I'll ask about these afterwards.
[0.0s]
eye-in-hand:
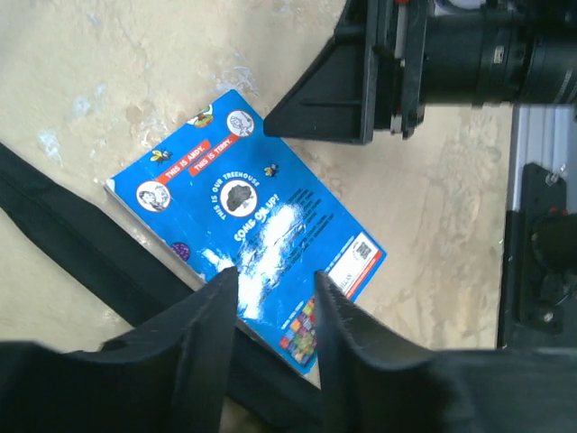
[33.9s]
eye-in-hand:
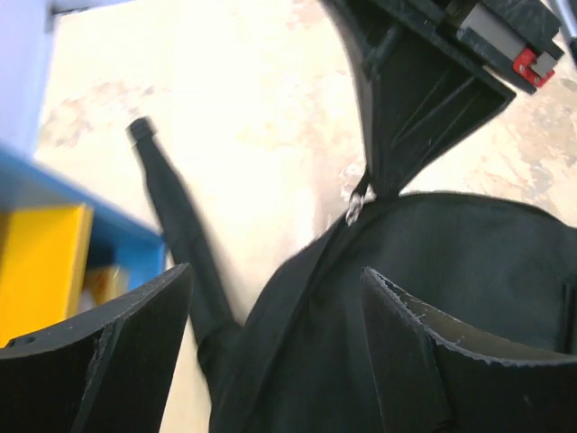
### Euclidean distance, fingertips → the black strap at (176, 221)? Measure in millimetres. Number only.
299

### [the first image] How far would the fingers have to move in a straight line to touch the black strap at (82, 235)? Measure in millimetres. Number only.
172

